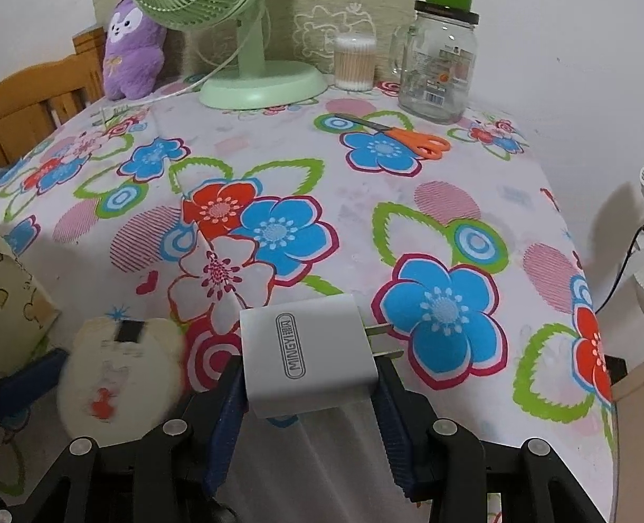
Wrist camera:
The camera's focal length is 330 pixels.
Tell me how far into the scene the spot at pixel <286, 25> sits, measured from the camera. Tell me briefly.

About 40.6 cm.

The spot at pixel <180, 87> is less than 24 cm from camera, true? Answer yes or no.

No

Depth reading at the spot at pixel <488, 396>? Tell me briefly.

About 13.7 cm.

Depth to the spot at pixel <398, 494>, please. Tell me briefly.

Depth: 10.8 cm.

Please report the distance between the lens and the spot at pixel <56, 448>. Tell me briefly.

Close to 10.5 cm.

